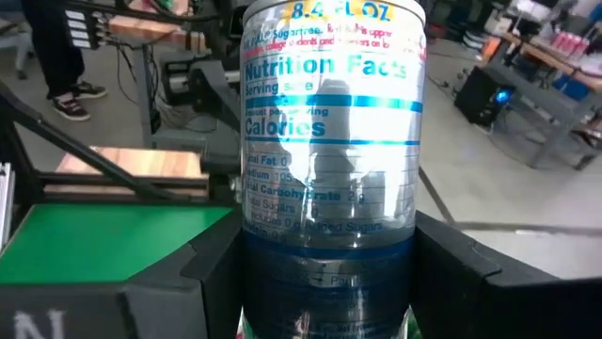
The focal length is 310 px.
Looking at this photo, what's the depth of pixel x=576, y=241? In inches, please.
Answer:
about 82.7 in
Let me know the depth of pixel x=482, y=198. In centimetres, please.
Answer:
about 227.0 cm
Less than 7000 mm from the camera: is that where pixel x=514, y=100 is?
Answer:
yes
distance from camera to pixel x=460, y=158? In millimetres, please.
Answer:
about 2627 mm
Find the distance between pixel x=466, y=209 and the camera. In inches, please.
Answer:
about 83.9 in
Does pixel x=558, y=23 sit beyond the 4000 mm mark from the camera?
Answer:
no
